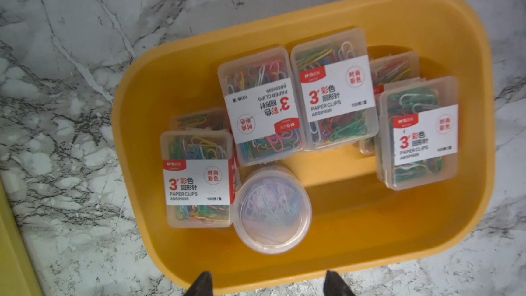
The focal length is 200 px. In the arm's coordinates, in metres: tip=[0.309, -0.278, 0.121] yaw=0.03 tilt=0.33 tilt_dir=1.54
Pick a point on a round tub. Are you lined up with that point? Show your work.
Round tub: pixel (271, 209)
Going straight down, the gripper lands at: (263, 227)
Error right in the picture ~ 0.005 m
Error up in the picture ~ 0.013 m
Picture right, in the arm's axes = (cos(yaw), sin(yaw)) = (cos(0.03), sin(0.03)) = (1.000, 0.030)
Picture up, in the arm's axes = (-sin(yaw), cos(yaw)) = (-0.030, 1.000)
Move = error right * picture right + error up * picture up = 0.005 * (1.000, 0.030) + 0.013 * (-0.030, 1.000) = (0.005, 0.013) m
Goal = tip + move = (0.309, -0.278) + (0.005, 0.013) = (0.314, -0.265) m
Distance to move = sqrt(0.005**2 + 0.013**2) = 0.014 m
Lined up (within 0.02 m)? 0.014 < 0.02, so yes
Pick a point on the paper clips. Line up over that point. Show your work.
Paper clips: pixel (334, 86)
Going straight down, the gripper lands at: (263, 227)
Error right in the picture ~ 0.047 m
Error up in the picture ~ 0.093 m
Picture right, in the arm's axes = (cos(yaw), sin(yaw)) = (cos(0.03), sin(0.03)) = (1.000, 0.030)
Picture up, in the arm's axes = (-sin(yaw), cos(yaw)) = (-0.030, 1.000)
Move = error right * picture right + error up * picture up = 0.047 * (1.000, 0.030) + 0.093 * (-0.030, 1.000) = (0.044, 0.094) m
Goal = tip + move = (0.309, -0.278) + (0.044, 0.094) = (0.353, -0.184) m
Distance to move = sqrt(0.044**2 + 0.094**2) = 0.104 m
Lined up before moving (within 0.02 m)? 0.104 >= 0.02, so no
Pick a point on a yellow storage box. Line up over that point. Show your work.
Yellow storage box: pixel (460, 200)
Going straight down, the gripper lands at: (263, 227)
Error right in the picture ~ 0.140 m
Error up in the picture ~ 0.020 m
Picture right, in the arm's axes = (cos(yaw), sin(yaw)) = (cos(0.03), sin(0.03)) = (1.000, 0.030)
Picture up, in the arm's axes = (-sin(yaw), cos(yaw)) = (-0.030, 1.000)
Move = error right * picture right + error up * picture up = 0.140 * (1.000, 0.030) + 0.020 * (-0.030, 1.000) = (0.139, 0.024) m
Goal = tip + move = (0.309, -0.278) + (0.139, 0.024) = (0.448, -0.254) m
Distance to move = sqrt(0.139**2 + 0.024**2) = 0.141 m
Lined up before moving (within 0.02 m)? 0.141 >= 0.02, so no
